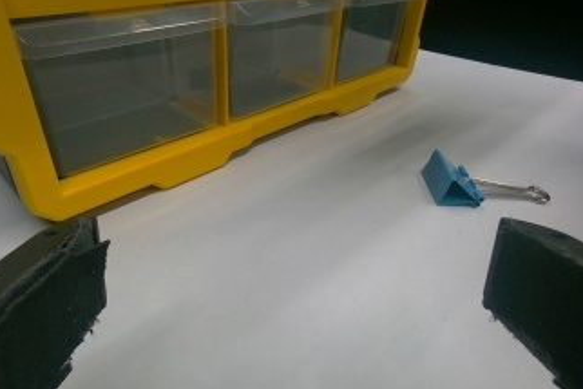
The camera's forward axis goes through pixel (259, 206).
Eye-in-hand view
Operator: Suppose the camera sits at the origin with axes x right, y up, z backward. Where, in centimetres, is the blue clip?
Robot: (12.5, 1.3, -25.4)
